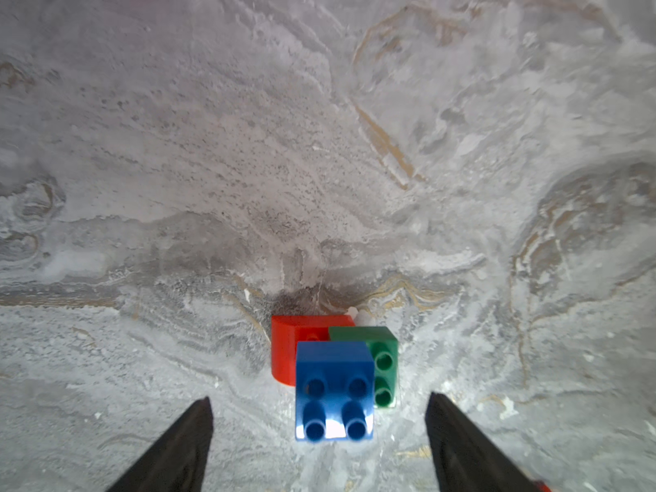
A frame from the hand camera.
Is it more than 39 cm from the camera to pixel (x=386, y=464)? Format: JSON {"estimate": false}
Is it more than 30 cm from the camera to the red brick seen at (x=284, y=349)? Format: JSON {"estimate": false}
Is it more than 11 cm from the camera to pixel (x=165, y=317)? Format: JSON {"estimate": true}
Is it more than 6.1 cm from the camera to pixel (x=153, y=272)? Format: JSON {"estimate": true}
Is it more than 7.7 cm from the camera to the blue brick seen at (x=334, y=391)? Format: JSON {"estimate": true}
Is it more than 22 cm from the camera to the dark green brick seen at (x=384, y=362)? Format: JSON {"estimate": false}
